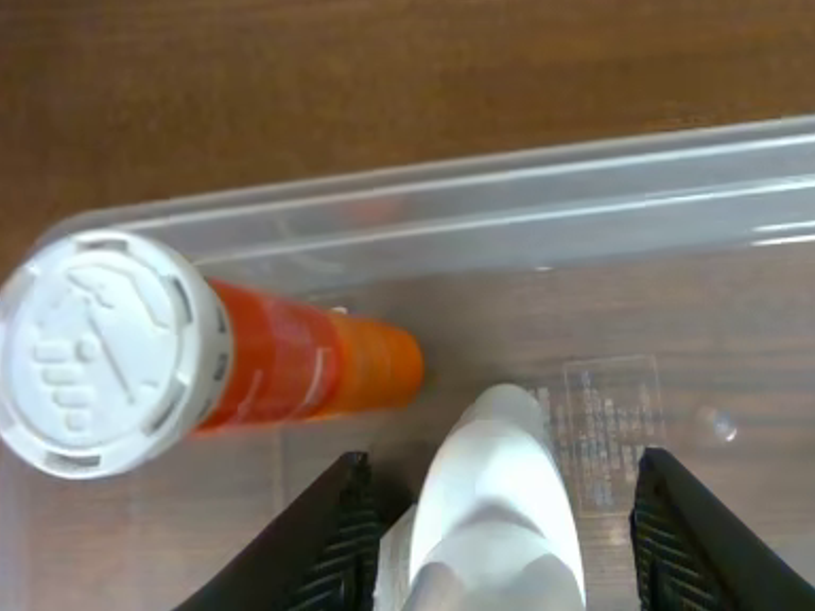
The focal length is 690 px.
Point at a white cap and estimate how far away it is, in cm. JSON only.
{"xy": [107, 348], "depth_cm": 9.4}
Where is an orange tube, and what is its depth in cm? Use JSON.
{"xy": [323, 365], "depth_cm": 14.2}
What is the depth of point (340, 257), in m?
0.240
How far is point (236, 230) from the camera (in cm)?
23.1
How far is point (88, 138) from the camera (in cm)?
25.8
